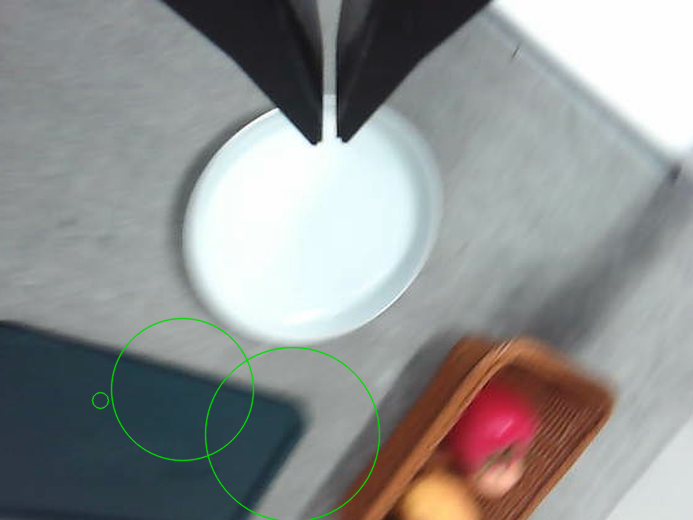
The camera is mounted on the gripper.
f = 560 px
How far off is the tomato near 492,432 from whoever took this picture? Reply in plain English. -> I'd estimate 20 inches.
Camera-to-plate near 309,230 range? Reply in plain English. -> 16 inches.
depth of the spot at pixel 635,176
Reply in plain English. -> Looks like 20 inches.
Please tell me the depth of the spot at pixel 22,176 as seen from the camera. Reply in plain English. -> Close to 13 inches.
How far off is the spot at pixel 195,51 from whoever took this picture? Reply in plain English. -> I'd say 13 inches.
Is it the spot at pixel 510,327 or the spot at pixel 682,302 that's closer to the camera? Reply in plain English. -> Looks like the spot at pixel 510,327.
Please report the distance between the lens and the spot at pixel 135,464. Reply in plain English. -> I'd say 17 inches.
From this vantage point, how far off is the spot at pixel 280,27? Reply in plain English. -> Roughly 3 inches.
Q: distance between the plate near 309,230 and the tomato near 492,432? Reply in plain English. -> approx 10 inches
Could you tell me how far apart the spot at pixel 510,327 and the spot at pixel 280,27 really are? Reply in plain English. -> Estimated: 20 inches.
